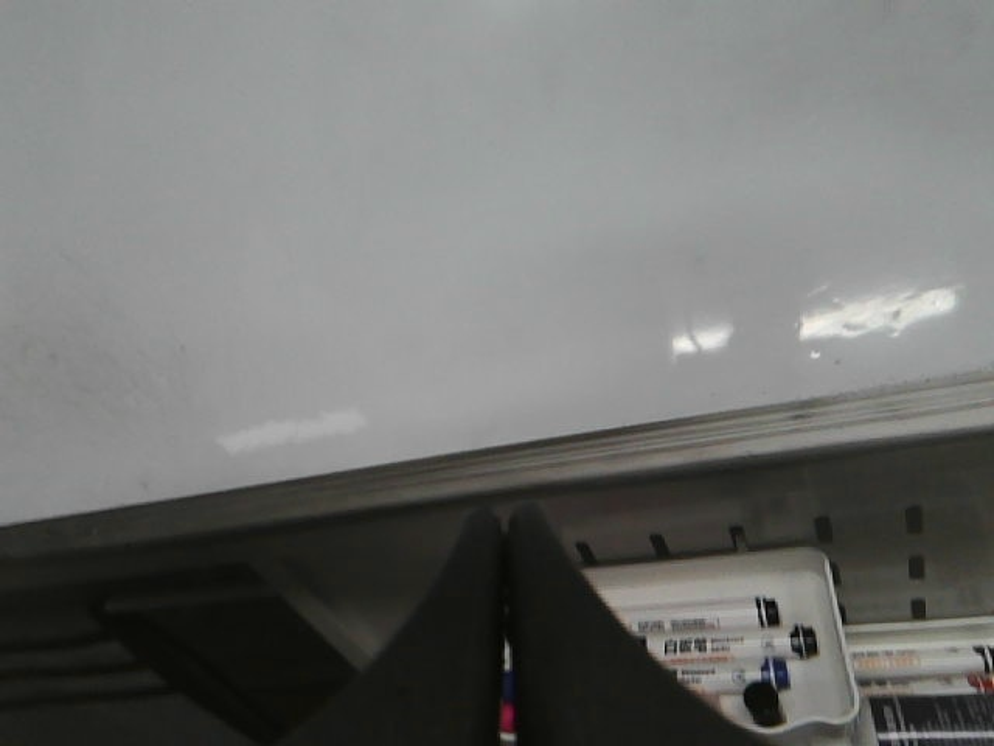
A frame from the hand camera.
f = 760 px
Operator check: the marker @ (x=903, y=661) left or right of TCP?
Right.
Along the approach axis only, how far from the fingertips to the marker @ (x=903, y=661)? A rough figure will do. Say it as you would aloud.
Twenty-four centimetres.
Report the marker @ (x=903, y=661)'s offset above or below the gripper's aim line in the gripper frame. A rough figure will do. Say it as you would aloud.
Down twenty-four centimetres.
